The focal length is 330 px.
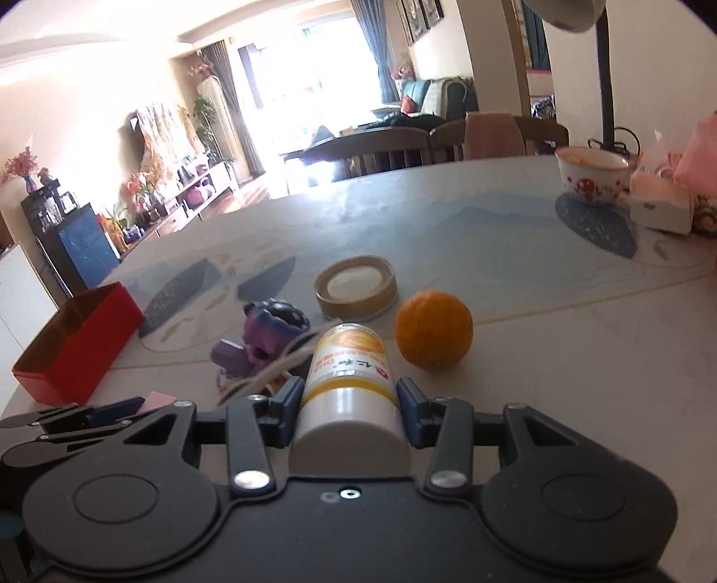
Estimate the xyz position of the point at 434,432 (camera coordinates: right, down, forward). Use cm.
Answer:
(2.4, 3.7, 9.2)

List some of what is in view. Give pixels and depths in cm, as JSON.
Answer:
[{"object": "tape roll", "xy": [355, 286], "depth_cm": 30.3}]

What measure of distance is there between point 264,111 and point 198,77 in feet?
3.870

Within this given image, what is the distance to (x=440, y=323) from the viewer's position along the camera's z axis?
0.198 metres

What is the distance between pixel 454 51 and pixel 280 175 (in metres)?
3.046

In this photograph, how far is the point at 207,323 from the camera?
355mm

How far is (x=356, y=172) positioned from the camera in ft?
3.629

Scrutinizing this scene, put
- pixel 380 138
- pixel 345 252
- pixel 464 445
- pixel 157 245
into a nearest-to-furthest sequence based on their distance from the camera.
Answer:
pixel 464 445, pixel 345 252, pixel 157 245, pixel 380 138

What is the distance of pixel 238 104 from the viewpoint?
3864mm

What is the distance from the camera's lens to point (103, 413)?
0.199m

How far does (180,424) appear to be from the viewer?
74 mm

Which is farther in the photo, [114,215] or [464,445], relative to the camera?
[114,215]

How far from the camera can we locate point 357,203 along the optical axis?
523mm

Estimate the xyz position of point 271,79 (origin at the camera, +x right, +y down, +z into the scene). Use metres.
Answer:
(-1.205, -3.360, 4.008)

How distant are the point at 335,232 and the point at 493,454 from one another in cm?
36.0

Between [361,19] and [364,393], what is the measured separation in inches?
191.85

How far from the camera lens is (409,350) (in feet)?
0.691
